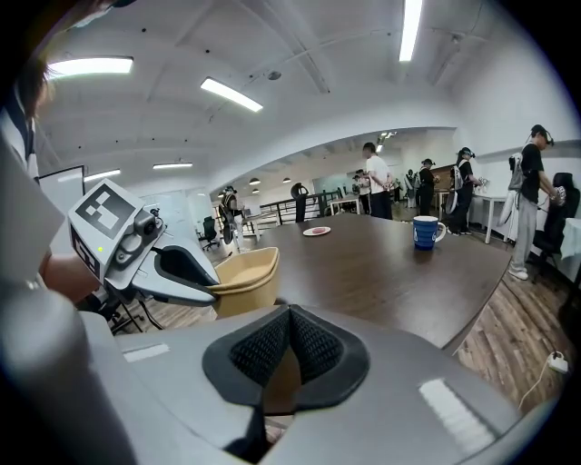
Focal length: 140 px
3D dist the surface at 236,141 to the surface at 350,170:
13 ft
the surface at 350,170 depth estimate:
14 ft
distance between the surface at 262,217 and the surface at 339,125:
9 ft
